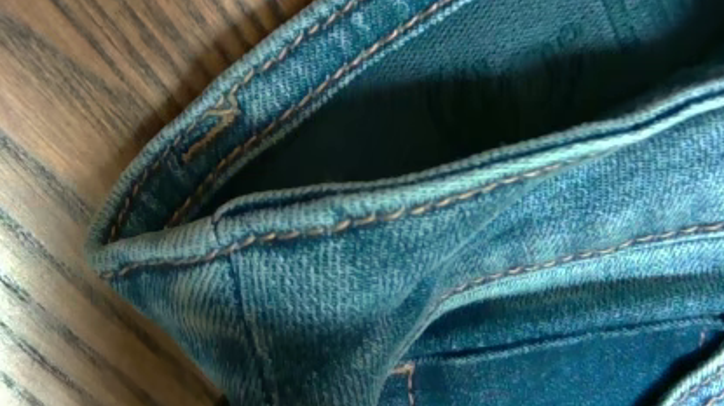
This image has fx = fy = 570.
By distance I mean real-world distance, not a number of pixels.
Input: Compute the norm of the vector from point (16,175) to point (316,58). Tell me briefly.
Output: Close to 4.6 cm.
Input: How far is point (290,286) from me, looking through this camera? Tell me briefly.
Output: It's roughly 6.8 cm from the lens.
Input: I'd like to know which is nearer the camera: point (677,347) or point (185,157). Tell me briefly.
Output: Point (185,157).
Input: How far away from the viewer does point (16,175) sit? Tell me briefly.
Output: Maybe 7.6 cm.
